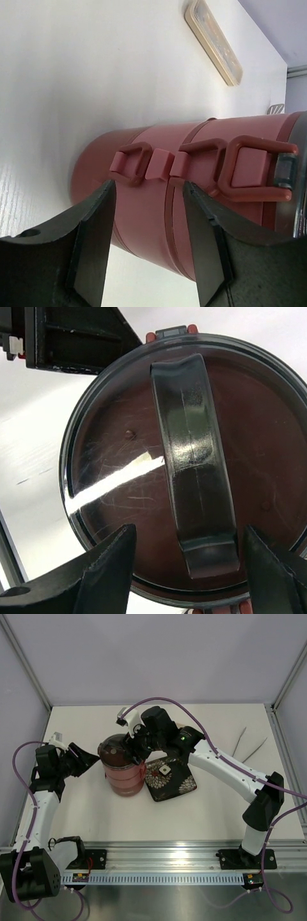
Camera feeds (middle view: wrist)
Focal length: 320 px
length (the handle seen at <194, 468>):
91 mm
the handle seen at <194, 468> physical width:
23 mm
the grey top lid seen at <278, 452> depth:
153 mm
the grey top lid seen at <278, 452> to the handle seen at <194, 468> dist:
53 mm
